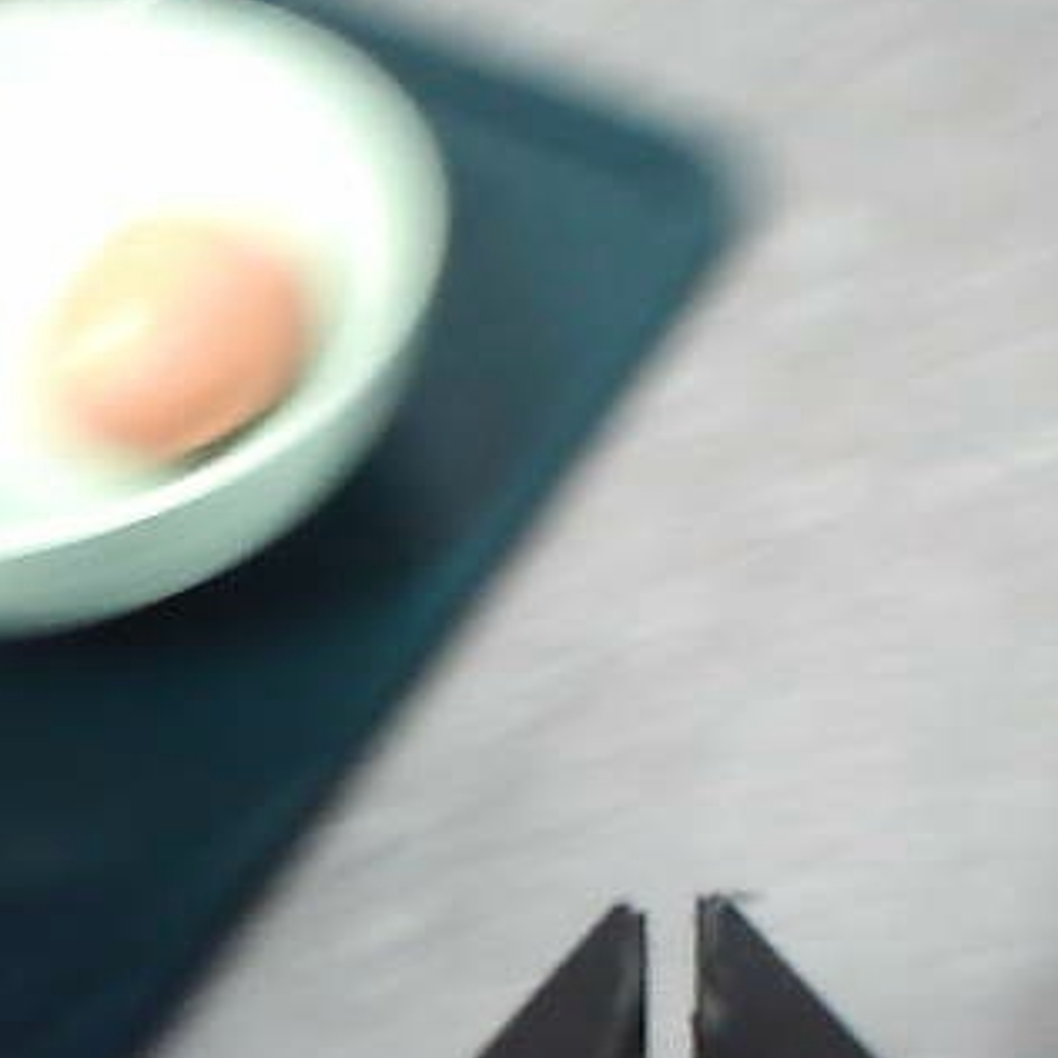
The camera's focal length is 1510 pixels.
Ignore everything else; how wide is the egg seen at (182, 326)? ~4.9 cm
